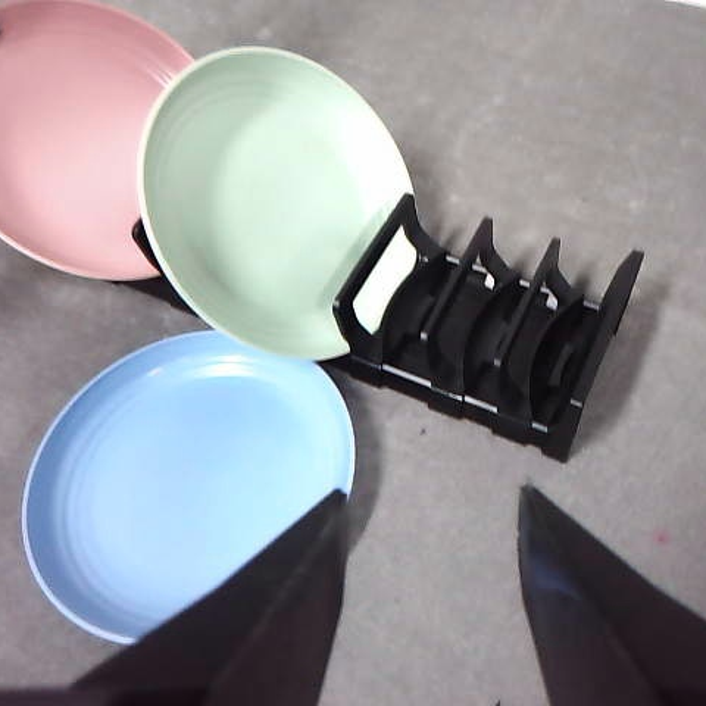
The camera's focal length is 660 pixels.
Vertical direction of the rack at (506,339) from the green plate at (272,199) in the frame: down
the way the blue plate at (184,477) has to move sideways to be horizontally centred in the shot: right.
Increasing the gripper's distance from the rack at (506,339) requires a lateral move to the left.
